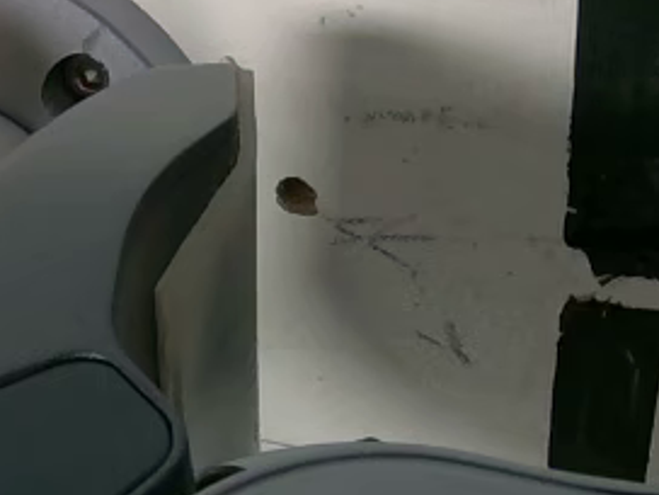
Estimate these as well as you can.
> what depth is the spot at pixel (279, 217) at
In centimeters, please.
18.7 cm, roughly.
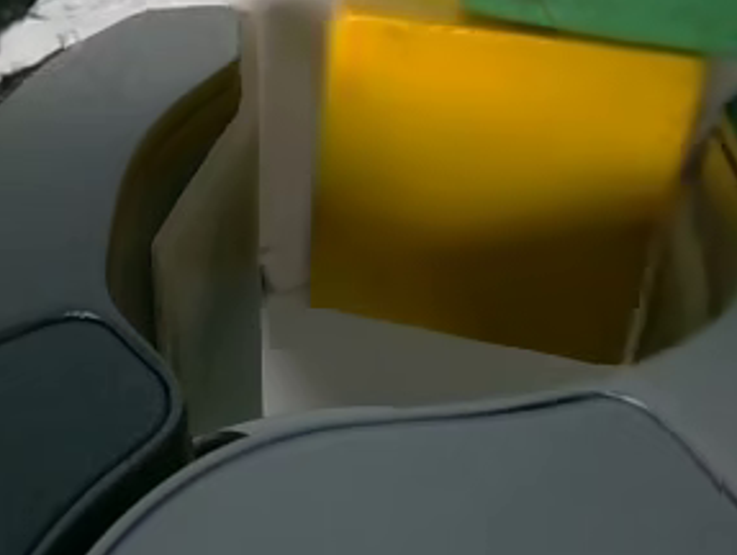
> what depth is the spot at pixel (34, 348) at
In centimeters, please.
7.3 cm, roughly.
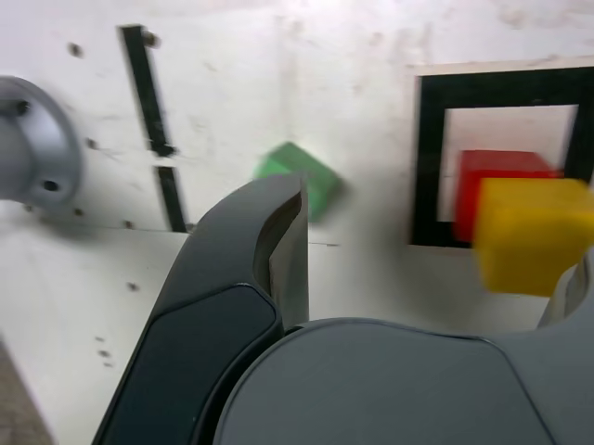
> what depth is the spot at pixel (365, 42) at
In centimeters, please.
19.8 cm, roughly.
